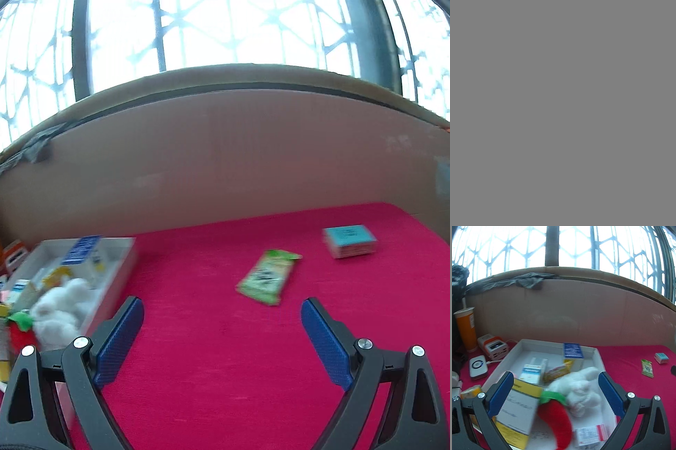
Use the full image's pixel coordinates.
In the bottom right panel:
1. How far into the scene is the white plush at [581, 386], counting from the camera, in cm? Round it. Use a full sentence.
Looking through the camera, the white plush at [581, 386] is about 16 centimeters away.
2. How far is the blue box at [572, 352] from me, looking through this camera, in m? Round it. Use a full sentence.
Looking through the camera, the blue box at [572, 352] is about 0.28 meters away.
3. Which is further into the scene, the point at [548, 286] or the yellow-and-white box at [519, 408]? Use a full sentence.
Given the point at [548, 286] and the yellow-and-white box at [519, 408], the farther one from the lens is the point at [548, 286].
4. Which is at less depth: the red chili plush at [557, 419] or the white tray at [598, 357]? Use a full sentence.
Comparing the red chili plush at [557, 419] with the white tray at [598, 357], the nearer to the camera is the red chili plush.
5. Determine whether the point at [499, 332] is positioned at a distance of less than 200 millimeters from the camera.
no
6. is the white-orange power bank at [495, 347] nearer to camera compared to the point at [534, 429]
no
